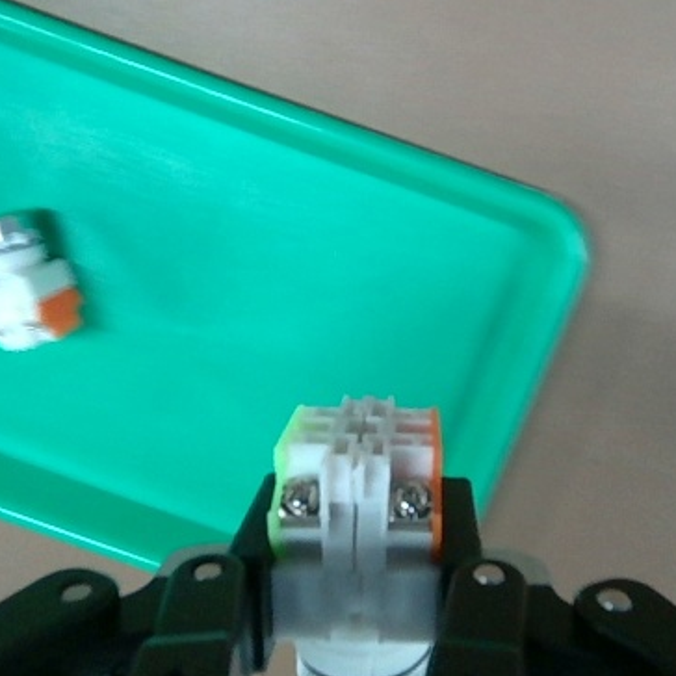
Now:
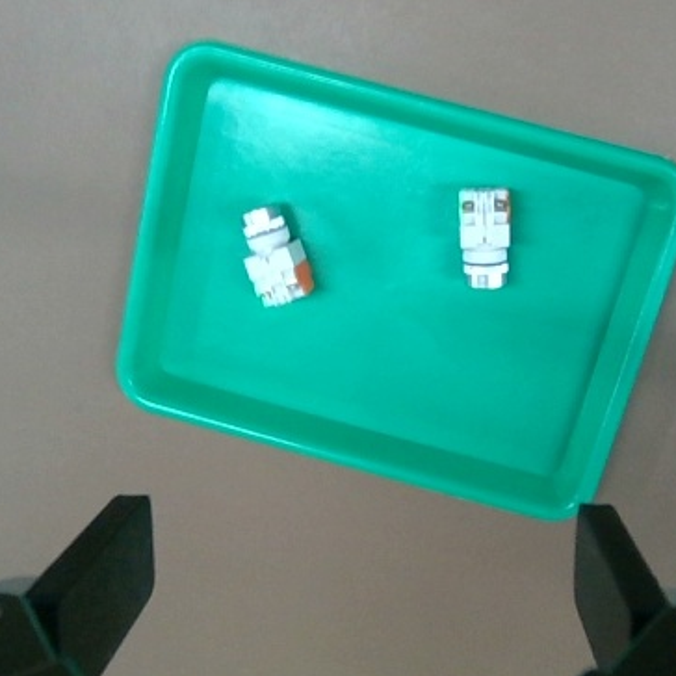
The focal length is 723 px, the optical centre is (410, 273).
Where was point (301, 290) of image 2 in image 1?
[51, 332]
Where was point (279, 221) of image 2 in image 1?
[23, 237]
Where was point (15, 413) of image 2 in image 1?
out of view
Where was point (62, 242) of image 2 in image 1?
out of view
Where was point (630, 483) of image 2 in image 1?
hidden
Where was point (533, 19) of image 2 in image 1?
out of view
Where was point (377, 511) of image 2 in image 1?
hidden
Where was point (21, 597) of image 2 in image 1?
on the gripper
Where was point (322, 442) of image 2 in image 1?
[86, 526]
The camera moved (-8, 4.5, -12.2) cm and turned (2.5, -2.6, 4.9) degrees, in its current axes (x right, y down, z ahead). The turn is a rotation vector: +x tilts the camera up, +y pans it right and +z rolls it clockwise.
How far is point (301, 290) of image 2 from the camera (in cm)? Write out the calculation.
Match in image 1: (51, 332)
Lens distortion: small
With the camera's turn undone = (51, 332) rotated by (-2.5, 2.6, -4.9) degrees = (97, 391)
Disparity in x = 97 − 301 = -204 px
Pixels from centre = 97 − 410 = -313 px
Depth = (focal length × move right − pixels from centre × move ahead) / disparity = (723 × (-8) − (-313) × (-12.2)) / (-204) = (-5784 − 3818.6) / (-204) = -9602.6 / (-204) = 47.1 cm
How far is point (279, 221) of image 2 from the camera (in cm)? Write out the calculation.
Match in image 1: (23, 237)
Lens distortion: small
With the camera's turn undone = (23, 237) rotated by (-2.5, 2.6, -4.9) degrees = (64, 300)
Disparity in x = 64 − 279 = -215 px
Pixels from centre = 64 − 410 = -346 px
Depth = (focal length × move right − pixels from centre × move ahead) / disparity = (723 × (-8) − (-346) × (-12.2)) / (-215) = (-5784 − 4221.2) / (-215) = -10005.2 / (-215) = 46.5 cm
